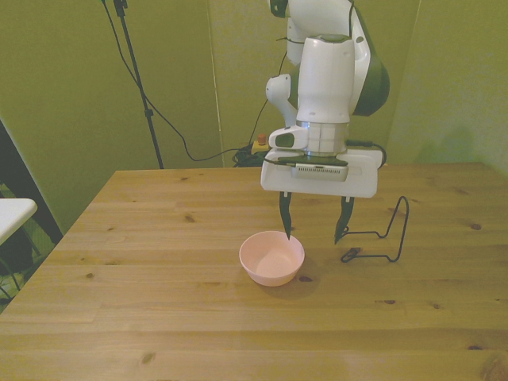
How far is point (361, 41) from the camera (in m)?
0.59
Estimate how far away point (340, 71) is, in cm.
45.8
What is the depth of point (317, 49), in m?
0.46
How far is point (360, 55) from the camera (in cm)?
58.5
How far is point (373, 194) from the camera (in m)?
0.52
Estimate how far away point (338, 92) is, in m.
0.47
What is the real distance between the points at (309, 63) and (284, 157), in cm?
14.9
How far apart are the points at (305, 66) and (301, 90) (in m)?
0.04
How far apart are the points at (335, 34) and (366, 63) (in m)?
0.14
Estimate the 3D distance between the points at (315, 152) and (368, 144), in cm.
9.2
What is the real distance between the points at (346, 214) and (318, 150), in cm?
13.5
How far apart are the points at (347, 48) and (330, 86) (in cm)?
5.9
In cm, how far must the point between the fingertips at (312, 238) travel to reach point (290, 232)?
4.5
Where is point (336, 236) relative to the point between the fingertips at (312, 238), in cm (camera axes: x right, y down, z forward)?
3.9, -0.6, -2.3
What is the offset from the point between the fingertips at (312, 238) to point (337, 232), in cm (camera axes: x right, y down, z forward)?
4.1, -1.5, -2.6
